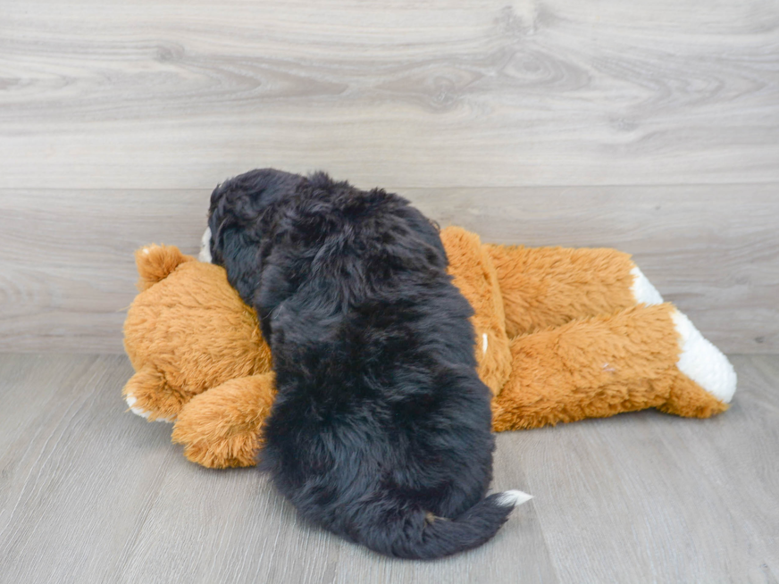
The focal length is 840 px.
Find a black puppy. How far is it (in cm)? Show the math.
Location: (364, 362)
Edge pixels: (283, 172), (444, 553)
Apparent size = √((444 - 283)² + (553 - 172)²) = 414 px
Real size ≈ 31.7 cm
Distance = focal length · real size / apparent size = 840 · 31.7 / 414 = 64.3 cm
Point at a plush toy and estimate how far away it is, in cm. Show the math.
Location: (515, 321)
Edge pixels: (131, 352), (703, 338)
Apparent size = √((703 - 131)² + (352 - 338)²) = 572 px
Real size ≈ 52.1 cm
Distance = focal length · real size / apparent size = 840 · 52.1 / 572 = 76.5 cm
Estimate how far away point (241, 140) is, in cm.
83.9
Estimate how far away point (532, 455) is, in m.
0.738
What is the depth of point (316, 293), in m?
0.664
